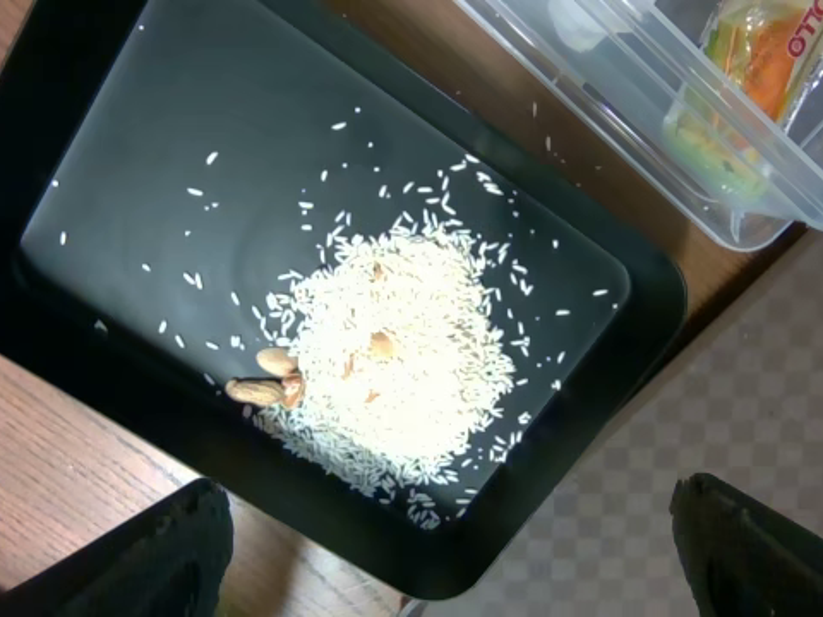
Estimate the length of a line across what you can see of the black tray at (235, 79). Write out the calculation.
True size: about 19.0 cm
Edge pixels: (182, 459), (412, 73)
Size in the image = sqrt((412 - 182)^2 + (459 - 73)^2) = 449 px
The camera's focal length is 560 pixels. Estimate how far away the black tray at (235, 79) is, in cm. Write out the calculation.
Depth = focal length * true size / size in the image = 560 * 19.0 / 449 = 23.7 cm
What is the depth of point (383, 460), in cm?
27.7
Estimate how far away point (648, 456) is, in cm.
27.9
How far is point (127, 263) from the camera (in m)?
0.256
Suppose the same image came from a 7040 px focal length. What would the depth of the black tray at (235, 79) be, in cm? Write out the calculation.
Depth = focal length * true size / size in the image = 7040 * 19.0 / 449 = 297.9 cm
